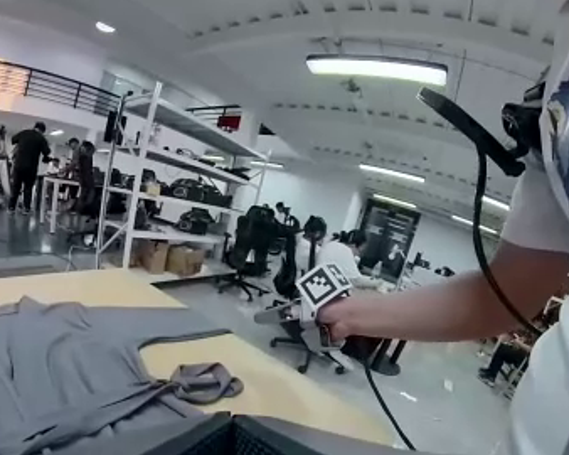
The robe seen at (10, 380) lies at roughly 0.6 feet from the camera.
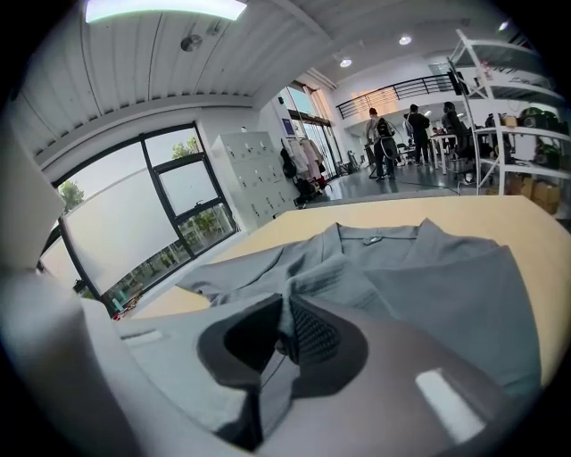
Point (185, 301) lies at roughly 0.9 feet from the camera.
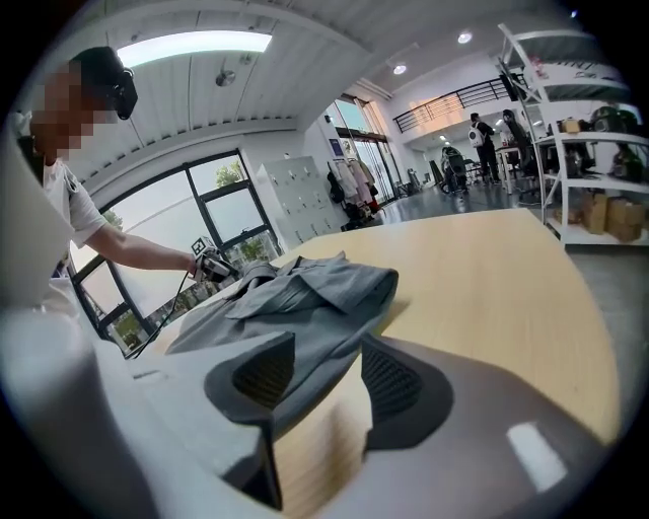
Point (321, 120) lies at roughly 9.6 feet from the camera.
